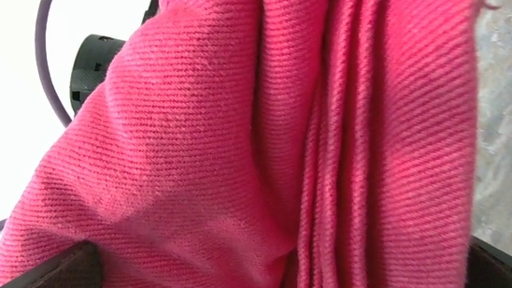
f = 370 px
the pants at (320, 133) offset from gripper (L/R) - 10 mm to the right
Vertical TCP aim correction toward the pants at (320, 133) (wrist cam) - Up
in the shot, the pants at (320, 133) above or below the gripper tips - Above
